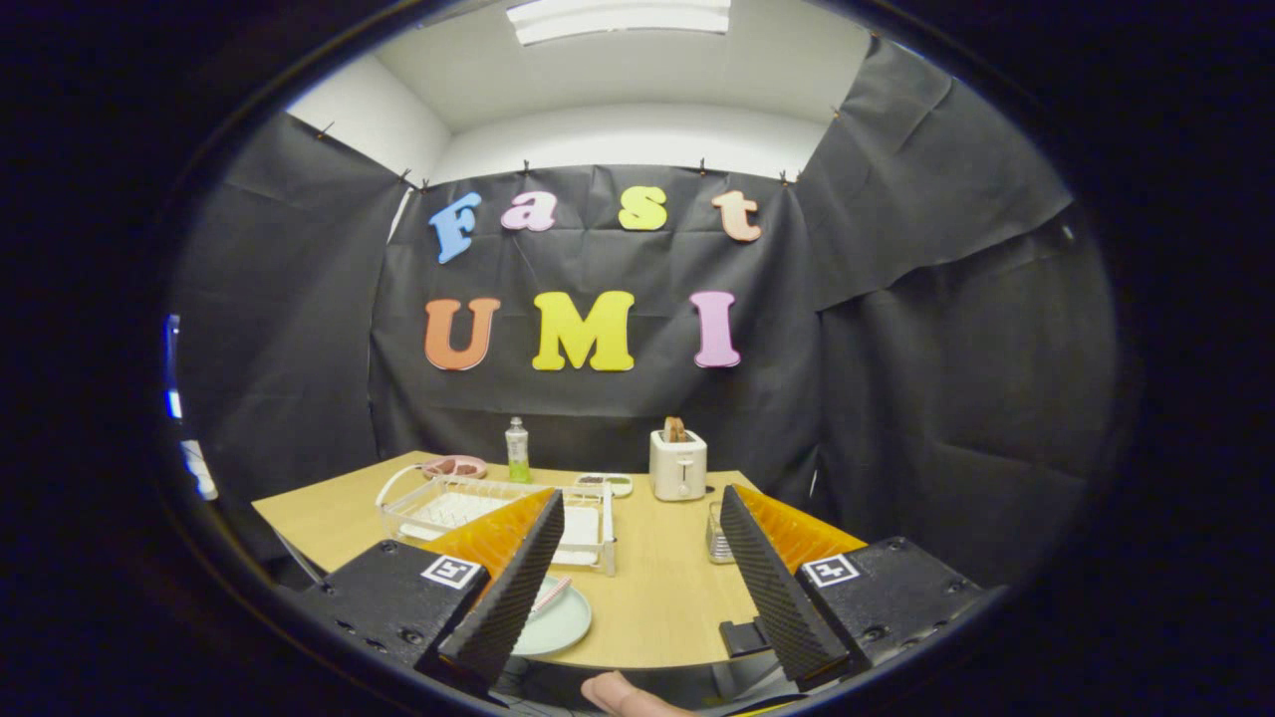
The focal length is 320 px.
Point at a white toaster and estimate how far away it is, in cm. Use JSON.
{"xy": [678, 464], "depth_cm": 73.6}
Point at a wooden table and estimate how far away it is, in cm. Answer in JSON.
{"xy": [657, 597], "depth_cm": 33.0}
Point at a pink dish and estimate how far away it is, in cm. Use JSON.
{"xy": [454, 466], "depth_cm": 82.0}
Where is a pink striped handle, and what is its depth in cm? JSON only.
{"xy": [551, 594], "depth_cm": 29.8}
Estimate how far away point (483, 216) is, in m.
1.098
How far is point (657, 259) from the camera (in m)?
1.175
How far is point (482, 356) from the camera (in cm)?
105.9
